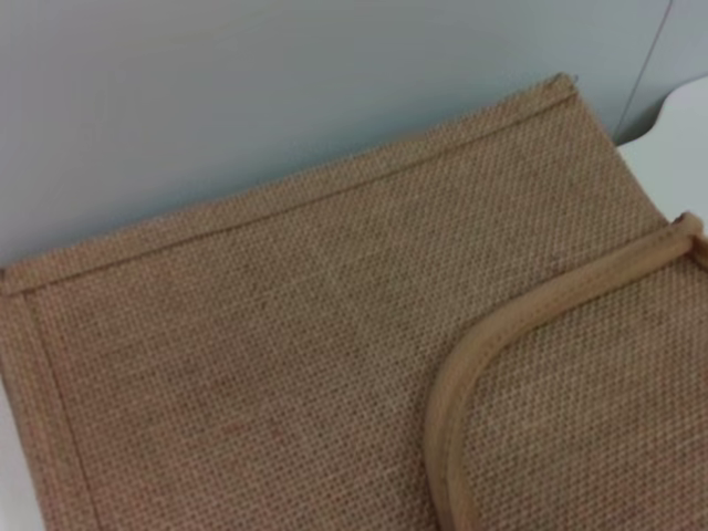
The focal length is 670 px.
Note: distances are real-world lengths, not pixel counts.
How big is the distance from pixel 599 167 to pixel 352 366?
141mm

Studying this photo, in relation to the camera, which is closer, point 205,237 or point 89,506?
point 89,506

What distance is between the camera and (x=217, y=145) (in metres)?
0.26

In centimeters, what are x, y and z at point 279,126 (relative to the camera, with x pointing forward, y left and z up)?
(27.0, 2.7, 5.7)

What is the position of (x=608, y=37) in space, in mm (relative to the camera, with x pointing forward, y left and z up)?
(325, -125, 111)

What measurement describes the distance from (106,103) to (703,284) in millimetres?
233

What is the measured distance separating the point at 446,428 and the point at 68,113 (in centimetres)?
16.1

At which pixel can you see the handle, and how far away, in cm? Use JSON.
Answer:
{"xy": [465, 377], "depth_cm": 22.7}

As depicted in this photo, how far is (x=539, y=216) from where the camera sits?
277 millimetres

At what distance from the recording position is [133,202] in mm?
260

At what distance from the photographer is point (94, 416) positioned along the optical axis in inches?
8.83

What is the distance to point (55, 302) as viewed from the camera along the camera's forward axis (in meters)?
0.24

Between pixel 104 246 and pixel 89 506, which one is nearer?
pixel 89 506

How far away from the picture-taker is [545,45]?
31.0 cm

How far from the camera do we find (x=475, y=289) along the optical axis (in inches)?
10.15

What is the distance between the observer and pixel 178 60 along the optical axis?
0.23 m

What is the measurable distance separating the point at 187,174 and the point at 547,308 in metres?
0.15

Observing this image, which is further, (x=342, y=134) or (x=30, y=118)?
(x=342, y=134)
